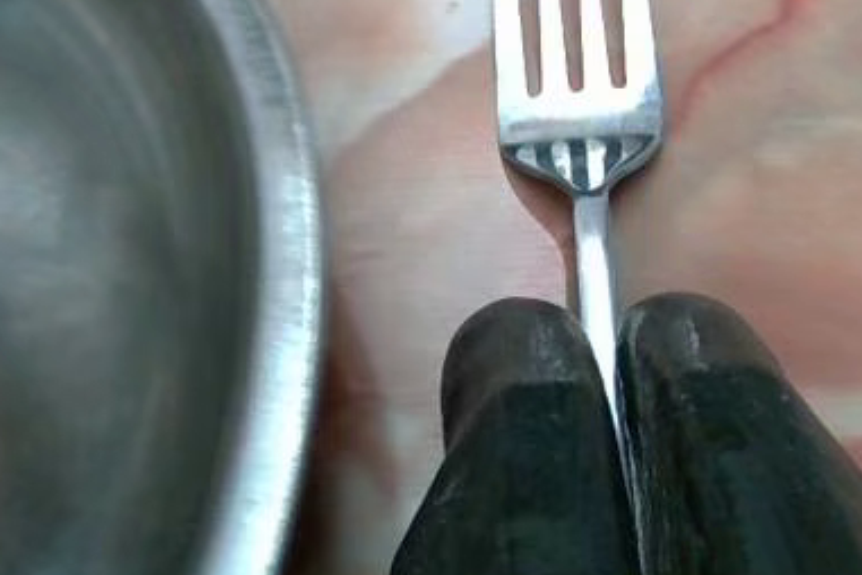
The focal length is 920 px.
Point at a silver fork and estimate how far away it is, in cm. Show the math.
Position in the image: (582, 139)
Endpoints: (500, 148), (659, 140)
Size in the image = √((659 - 500)² + (148 - 140)²) = 159 px
Real size ≈ 2.1 cm
Depth = focal length · real size / size in the image = 920 · 2.1 / 159 = 12.2 cm
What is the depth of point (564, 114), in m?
0.121
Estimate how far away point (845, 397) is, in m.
0.104
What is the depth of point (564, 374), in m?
0.079
